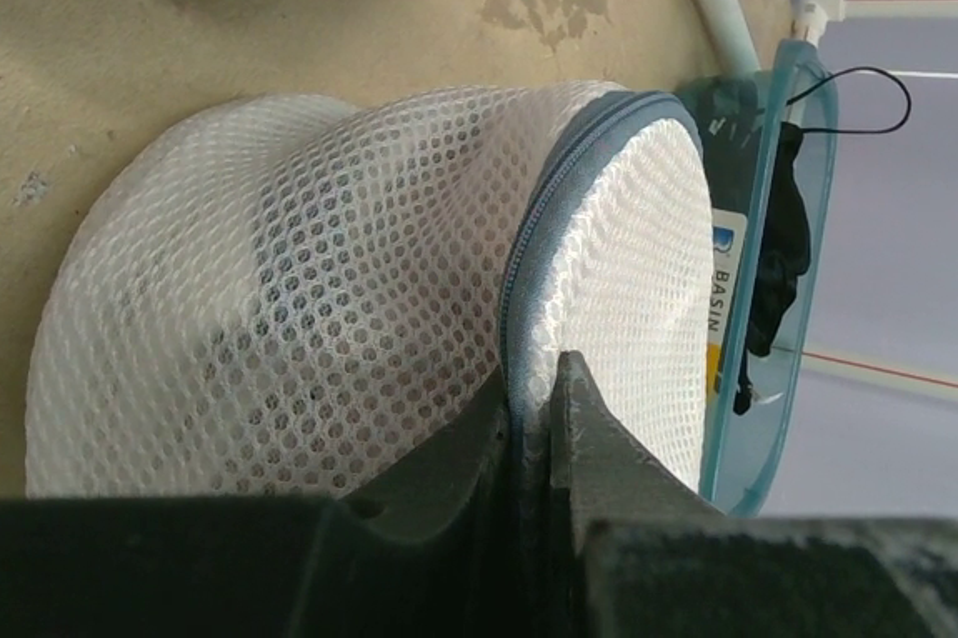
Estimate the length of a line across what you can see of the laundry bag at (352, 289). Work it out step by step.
Real size ≈ 17.1 cm
Endpoints: (54, 289), (708, 289)
Size in pixels = 708 − 54 = 654 px
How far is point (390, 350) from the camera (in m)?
0.133
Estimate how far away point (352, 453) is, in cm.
12.8
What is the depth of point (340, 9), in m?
0.234
